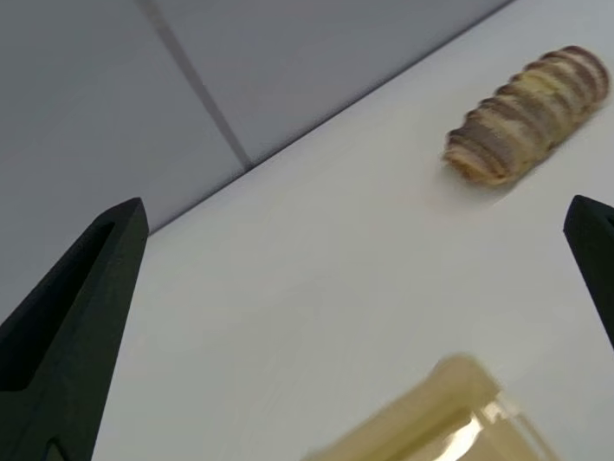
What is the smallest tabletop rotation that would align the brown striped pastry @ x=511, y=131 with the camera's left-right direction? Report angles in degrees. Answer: 38
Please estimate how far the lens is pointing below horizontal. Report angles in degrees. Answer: 58
